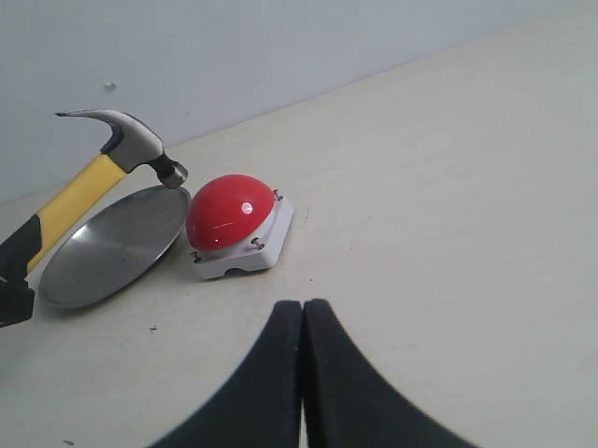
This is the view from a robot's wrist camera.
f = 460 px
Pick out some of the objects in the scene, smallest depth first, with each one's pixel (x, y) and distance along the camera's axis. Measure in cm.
- red dome push button: [237, 221], 40.8 cm
- gray metal pan: [120, 244], 59.4 cm

